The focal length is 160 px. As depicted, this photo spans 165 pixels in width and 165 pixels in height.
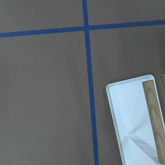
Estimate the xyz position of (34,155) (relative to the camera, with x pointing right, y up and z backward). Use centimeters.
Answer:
(-10.5, -16.1, -34.8)

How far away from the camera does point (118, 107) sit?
353 mm

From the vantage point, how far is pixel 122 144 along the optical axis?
0.35 meters

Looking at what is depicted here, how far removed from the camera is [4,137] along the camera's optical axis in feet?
1.13

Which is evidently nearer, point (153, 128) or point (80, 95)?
point (153, 128)

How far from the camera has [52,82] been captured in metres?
0.35

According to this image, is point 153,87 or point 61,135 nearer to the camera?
point 153,87

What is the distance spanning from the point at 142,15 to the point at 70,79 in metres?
0.21

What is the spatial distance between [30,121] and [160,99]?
29.1cm

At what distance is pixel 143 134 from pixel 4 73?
0.33m

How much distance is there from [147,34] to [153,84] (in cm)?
17.9

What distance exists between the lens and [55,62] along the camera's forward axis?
0.35 meters

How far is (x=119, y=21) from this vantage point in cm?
35.4

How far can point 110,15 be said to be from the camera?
353 millimetres

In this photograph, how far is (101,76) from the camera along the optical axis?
1.158 ft

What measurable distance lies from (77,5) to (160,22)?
186 mm

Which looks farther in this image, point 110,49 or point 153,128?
point 110,49

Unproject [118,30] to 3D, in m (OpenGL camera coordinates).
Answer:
(0.079, 0.114, -0.354)

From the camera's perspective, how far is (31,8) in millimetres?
344

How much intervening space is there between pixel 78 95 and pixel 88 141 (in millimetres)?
103

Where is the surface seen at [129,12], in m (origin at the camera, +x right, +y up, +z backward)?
(0.103, 0.153, -0.355)
